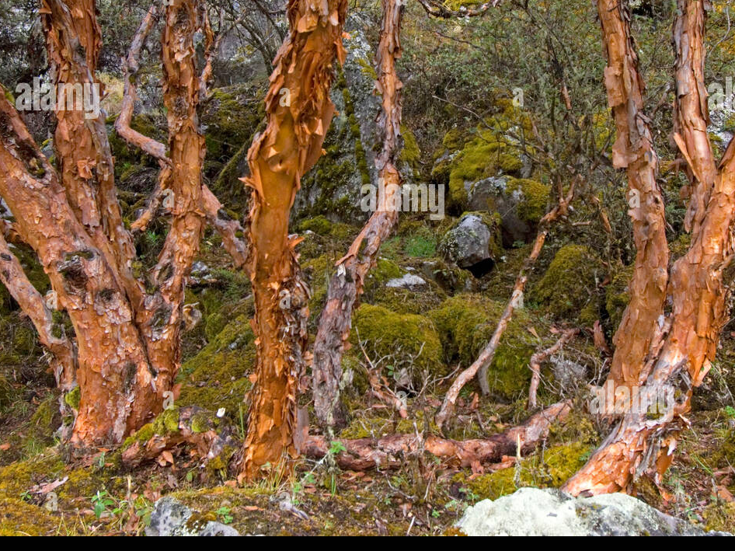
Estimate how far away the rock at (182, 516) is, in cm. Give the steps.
Opposite edges: (144, 531), (238, 531)
True size ≈ 35.5 cm
Apparent size = 238 − 144 = 94 px
Focal length ≈ 610 px
Depth = focal length × true size / apparent size = 610 × 35.5 / 94 = 230.4 cm
